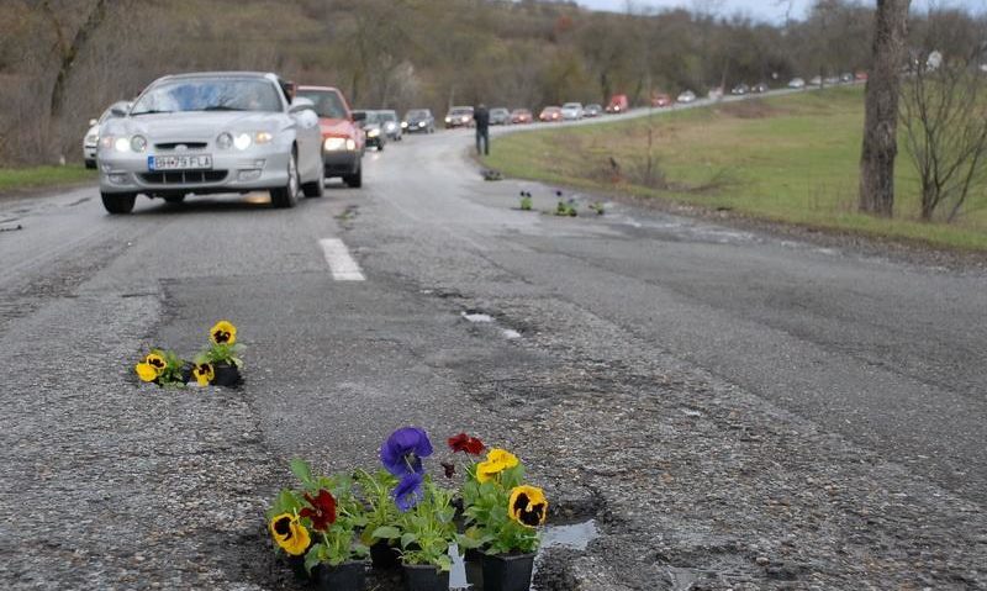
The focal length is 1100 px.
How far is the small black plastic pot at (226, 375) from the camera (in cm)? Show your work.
Edges: (212, 379), (243, 379)
Actual size ~ 11.5 cm
Size in the image = 243 - 212 = 31 px
Depth = focal length * actual size / size in the image = 1100 * 11.5 / 31 = 408.1 cm
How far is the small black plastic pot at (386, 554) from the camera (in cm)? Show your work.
Edges: (385, 539), (385, 570)
Actual size ~ 6.9 cm
Size in the image = 570 - 539 = 31 px
Depth = focal length * actual size / size in the image = 1100 * 6.9 / 31 = 244.8 cm
